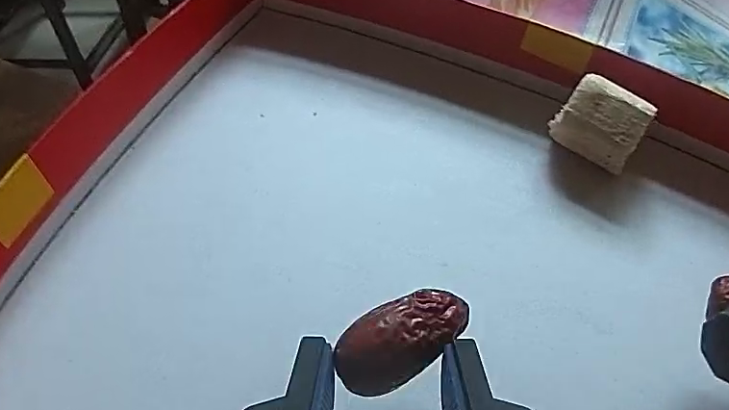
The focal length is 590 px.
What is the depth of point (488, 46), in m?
0.209
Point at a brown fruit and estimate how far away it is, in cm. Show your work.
Location: (404, 334)
Edge pixels: (378, 305), (422, 370)
Apparent size = √((422 − 378)² + (370 − 305)²) = 78 px
True size ≈ 1.6 cm
Distance from the camera = focal length × true size ÷ apparent size = 590 × 1.6 ÷ 78 = 12.1 cm
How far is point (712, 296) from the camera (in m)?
0.132
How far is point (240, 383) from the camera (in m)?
0.145
